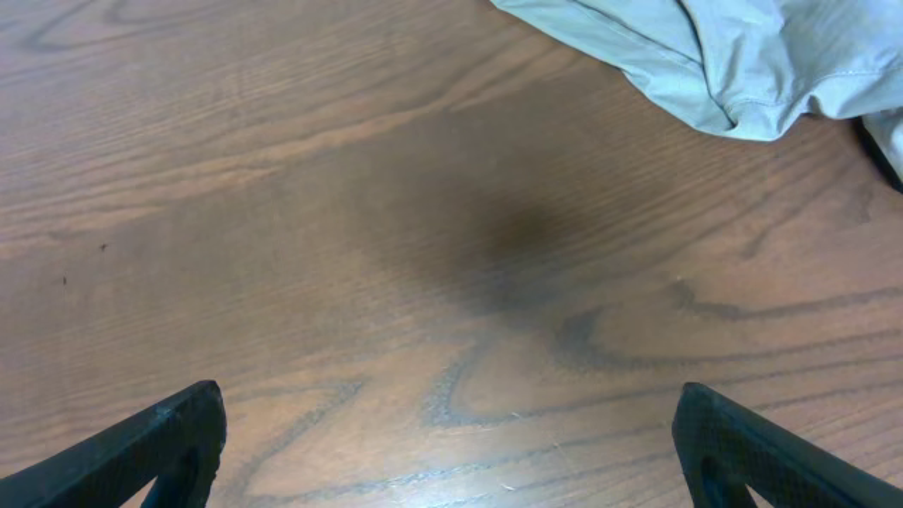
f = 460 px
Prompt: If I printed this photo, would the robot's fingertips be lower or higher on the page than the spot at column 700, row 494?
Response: Higher

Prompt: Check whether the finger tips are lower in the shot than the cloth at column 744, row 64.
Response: Yes

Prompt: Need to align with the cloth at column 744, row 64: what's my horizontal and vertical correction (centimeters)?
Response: 21.1 centimetres right, then 5.9 centimetres up

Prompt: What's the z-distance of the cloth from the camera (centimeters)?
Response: Roughly 32.6 centimetres

